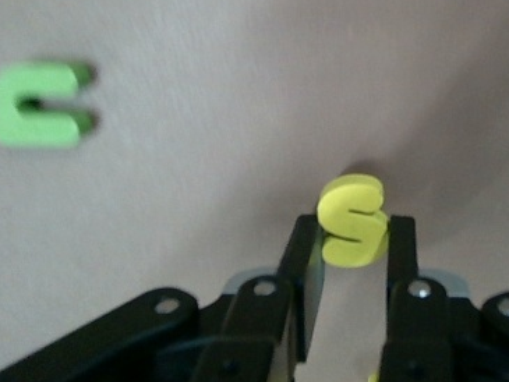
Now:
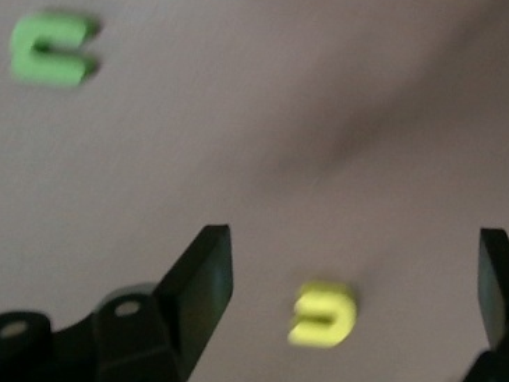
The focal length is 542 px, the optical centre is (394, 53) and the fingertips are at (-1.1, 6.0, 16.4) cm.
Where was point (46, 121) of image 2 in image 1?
[44, 191]
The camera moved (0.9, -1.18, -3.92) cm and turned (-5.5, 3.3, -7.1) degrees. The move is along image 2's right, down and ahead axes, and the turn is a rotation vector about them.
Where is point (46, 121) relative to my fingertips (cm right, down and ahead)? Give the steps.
Match in image 1: (44, 191)
Lens distortion: small
Without the rotation = (44, 191) rotated by (5.5, -3.3, 7.1) degrees = (-8, 94)
Shift in x = -8 - 46 = -54 px
Pixels from centre = -8 - 394 = -402 px
Depth = (focal length * move right - pixels from centre * move ahead) / shift = (542 * 0.9 - (-402) * (-3.92)) / (-54) = (487.8 - 1575.84) / (-54) = -1088.04 / (-54) = 20.1 cm
Right of the camera = (x - centre x) * depth / focal length = (46 - 394) * 20.1 / 542 = -12.9 cm
Down from the camera = (y - centre y) * depth / focal length = (121 - 53) * 20.1 / 542 = 2.5 cm
Offset = (right, down, depth) - fingertips = (-12.9, 2.5, 20.1) - (-1.1, 6.0, 16.4) = (-11.8, -3.5, 3.7) cm
Between the fingers? no
